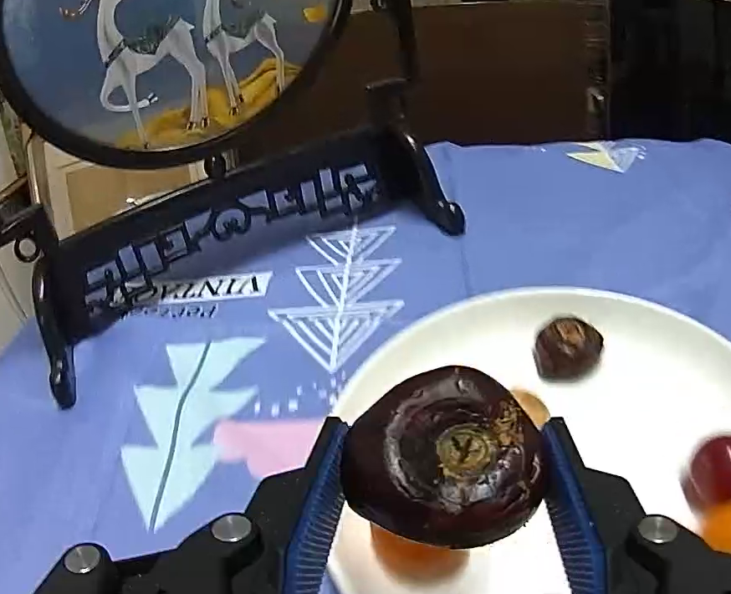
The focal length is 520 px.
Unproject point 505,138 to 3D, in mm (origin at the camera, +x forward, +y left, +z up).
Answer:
(1116, -315, 368)

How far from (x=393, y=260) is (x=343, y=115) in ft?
2.60

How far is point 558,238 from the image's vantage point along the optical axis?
431 millimetres

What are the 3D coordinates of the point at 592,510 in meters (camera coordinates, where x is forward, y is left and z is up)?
(0.079, -0.039, -0.038)

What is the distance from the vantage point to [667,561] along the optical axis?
62mm

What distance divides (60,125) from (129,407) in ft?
0.72

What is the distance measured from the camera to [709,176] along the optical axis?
48.0cm

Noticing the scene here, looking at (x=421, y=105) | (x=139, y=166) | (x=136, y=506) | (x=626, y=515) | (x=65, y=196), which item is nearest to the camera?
(x=626, y=515)

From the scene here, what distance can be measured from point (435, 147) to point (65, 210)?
43.56 inches

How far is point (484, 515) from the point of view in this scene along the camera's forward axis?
0.09m

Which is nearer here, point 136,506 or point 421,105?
point 136,506

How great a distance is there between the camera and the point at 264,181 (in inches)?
17.34

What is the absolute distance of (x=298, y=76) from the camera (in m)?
0.40

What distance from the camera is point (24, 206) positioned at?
1.24 m

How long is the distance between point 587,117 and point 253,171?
0.93m

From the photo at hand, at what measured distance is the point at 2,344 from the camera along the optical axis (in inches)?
46.04

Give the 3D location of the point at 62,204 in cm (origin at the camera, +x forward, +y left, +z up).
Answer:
(123.1, 84.9, 25.2)

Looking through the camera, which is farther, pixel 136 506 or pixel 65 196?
pixel 65 196

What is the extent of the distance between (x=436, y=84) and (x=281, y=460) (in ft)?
3.25

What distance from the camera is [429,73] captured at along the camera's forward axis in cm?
106.2

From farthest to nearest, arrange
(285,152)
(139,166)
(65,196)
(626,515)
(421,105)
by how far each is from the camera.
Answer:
(65,196)
(421,105)
(285,152)
(139,166)
(626,515)

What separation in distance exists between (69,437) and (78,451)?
0.02 meters

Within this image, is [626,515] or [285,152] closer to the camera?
[626,515]
